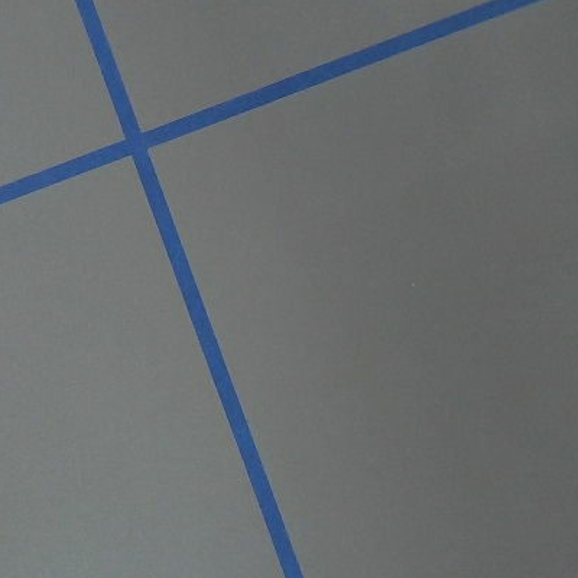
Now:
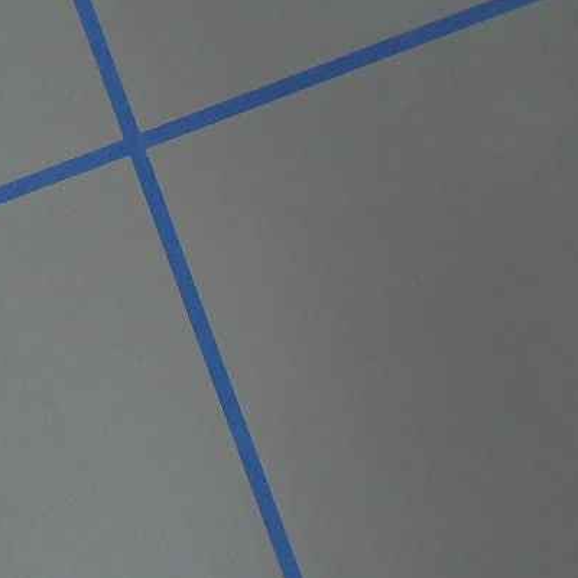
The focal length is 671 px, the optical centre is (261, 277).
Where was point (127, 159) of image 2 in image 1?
[129, 159]
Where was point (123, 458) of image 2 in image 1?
[124, 457]
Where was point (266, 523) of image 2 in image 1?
[267, 522]
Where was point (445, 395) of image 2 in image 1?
[446, 394]
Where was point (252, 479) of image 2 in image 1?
[253, 477]
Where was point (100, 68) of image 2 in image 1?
[101, 68]
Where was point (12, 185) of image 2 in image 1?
[14, 185]
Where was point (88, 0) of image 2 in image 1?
[90, 1]
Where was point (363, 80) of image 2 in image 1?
[364, 80]
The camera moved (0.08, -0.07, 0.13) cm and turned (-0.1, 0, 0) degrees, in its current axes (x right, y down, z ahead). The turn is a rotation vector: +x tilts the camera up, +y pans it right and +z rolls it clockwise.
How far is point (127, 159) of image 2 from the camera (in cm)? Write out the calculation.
Match in image 1: (129, 159)
Lens distortion: small
Corrected for the turn = (129, 159) rotated by (0.1, 0, 0) degrees = (129, 158)
Shift in x = 129 − 127 = 2 px, too small to triangulate
Depth ≈ 39.6 cm
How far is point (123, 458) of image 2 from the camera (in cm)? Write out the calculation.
Match in image 1: (124, 457)
Lens distortion: small
Corrected for the turn = (124, 457) rotated by (0.1, 0, 0) degrees = (124, 456)
Shift in y = 456 − 458 = -2 px, too small to triangulate
Depth ≈ 39.5 cm
